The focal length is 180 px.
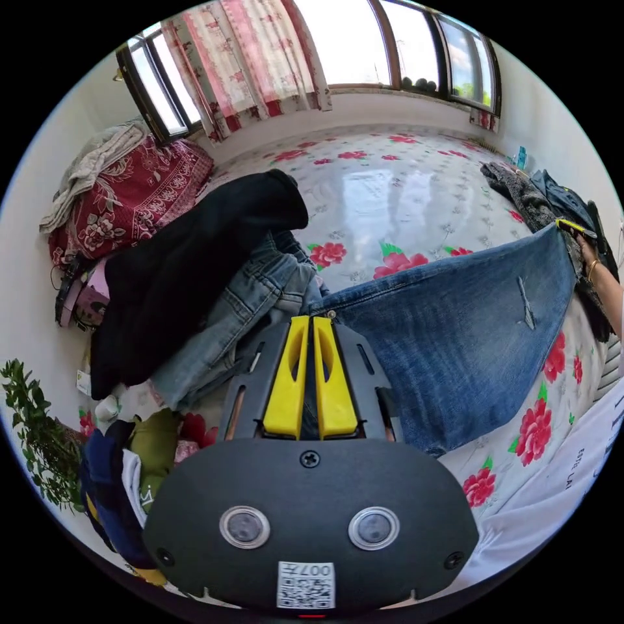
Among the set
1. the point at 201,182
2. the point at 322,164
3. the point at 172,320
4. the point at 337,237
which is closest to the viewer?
the point at 172,320

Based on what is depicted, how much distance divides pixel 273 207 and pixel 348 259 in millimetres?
232

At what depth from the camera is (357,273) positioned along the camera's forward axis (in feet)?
1.208

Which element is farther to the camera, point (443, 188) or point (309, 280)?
point (443, 188)

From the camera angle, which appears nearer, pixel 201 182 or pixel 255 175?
pixel 255 175

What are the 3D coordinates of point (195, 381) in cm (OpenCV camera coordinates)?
(-14.5, 7.8, 19.0)

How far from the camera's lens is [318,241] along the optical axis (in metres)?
0.433

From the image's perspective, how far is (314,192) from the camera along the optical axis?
557 mm

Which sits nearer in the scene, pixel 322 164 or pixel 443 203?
pixel 443 203

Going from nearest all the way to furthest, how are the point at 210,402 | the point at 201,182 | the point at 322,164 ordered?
the point at 210,402, the point at 322,164, the point at 201,182

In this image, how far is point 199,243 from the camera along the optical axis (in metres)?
0.179

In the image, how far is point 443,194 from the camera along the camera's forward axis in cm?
45.1

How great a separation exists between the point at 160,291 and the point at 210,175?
142.3 cm

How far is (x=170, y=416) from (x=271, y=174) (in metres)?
0.439

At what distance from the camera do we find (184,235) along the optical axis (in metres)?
0.201

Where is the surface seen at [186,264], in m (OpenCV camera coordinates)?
(-0.148, -0.063, 0.177)

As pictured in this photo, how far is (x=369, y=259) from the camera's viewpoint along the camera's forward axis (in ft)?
1.245

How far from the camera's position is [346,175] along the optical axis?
1.918 feet

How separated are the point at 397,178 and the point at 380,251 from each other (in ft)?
1.430

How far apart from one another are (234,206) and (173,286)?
12.3 cm

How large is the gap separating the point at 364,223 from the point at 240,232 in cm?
37.2

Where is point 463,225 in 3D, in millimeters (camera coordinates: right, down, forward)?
(427, -263, 377)

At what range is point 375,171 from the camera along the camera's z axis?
0.572 metres
